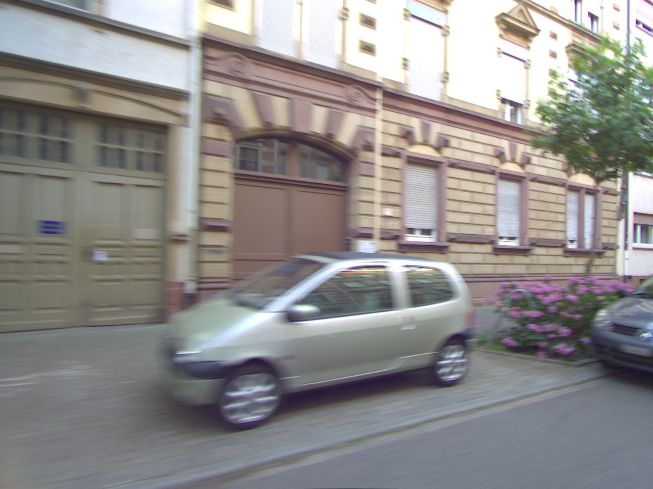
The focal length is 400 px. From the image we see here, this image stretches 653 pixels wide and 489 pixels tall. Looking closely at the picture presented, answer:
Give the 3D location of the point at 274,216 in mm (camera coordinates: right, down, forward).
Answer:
(-1063, -551, 8437)

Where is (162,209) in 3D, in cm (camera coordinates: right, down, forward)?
(-293, -61, 744)

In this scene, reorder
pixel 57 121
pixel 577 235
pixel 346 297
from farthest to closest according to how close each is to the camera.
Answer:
pixel 577 235 > pixel 57 121 > pixel 346 297

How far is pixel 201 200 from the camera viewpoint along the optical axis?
742 cm

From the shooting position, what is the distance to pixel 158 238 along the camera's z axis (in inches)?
293

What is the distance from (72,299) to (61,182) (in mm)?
1822

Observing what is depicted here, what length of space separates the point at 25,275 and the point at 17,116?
2910mm

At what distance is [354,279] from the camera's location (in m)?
4.33

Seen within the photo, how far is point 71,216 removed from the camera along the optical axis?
6869 millimetres

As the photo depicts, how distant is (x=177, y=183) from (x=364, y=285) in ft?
15.1

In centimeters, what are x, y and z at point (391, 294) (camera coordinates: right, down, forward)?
(69, 51, 420)

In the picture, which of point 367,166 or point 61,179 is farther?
point 367,166

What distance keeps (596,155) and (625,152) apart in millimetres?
505

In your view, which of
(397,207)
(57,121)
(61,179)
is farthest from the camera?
(397,207)

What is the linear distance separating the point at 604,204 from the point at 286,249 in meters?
12.2

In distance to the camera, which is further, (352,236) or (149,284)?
(352,236)

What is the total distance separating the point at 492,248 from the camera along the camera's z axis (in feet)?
36.4

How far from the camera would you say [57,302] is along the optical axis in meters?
6.76

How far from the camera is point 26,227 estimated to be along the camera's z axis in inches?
260

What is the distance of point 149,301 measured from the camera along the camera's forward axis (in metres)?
7.38

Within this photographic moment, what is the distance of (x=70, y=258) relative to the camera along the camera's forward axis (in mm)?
6845

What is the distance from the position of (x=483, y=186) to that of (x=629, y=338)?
702 centimetres

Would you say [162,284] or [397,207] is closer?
[162,284]
